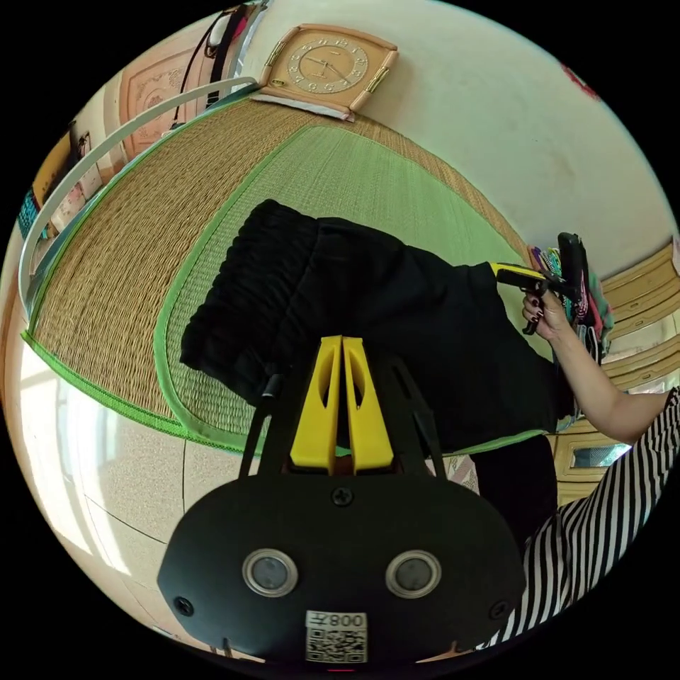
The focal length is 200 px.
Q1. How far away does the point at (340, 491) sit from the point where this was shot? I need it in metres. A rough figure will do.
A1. Estimated at 0.05 metres.

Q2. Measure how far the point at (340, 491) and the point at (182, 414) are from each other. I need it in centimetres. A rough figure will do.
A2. approx 21 centimetres

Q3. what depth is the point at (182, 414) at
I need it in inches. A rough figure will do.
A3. Approximately 6 inches.

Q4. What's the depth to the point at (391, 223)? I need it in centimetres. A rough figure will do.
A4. Approximately 37 centimetres.

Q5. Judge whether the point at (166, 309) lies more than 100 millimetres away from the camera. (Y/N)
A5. Y

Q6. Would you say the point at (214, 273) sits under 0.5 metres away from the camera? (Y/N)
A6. Y

